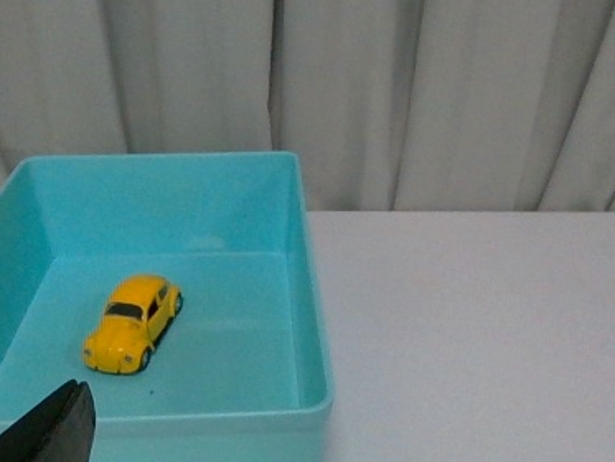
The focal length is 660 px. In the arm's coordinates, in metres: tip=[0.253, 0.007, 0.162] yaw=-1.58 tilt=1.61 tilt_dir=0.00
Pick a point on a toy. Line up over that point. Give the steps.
Toy: at (132, 320)
Going straight down, the gripper lands: below the image
Gap right in the image ≈ -0.114 m
Gap up in the image ≈ 0.302 m
Image right, in the arm's axes = (cos(yaw), sin(yaw)) = (cos(-1.58), sin(-1.58)) = (-0.009, -1.000)
Image up, in the arm's axes = (-sin(yaw), cos(yaw)) = (1.000, -0.009)
Move = gap right × image right + gap up × image up = -0.114 × (-0.009, -1.000) + 0.302 × (1.000, -0.009) = (0.303, 0.111) m
Goal = tip + move = (0.253, 0.007) + (0.303, 0.111) = (0.556, 0.118) m
Length of the move = √(0.303² + 0.111²) = 0.323 m
Lined up to begin with (within 0.02 m)? 0.323 ≥ 0.02, so no
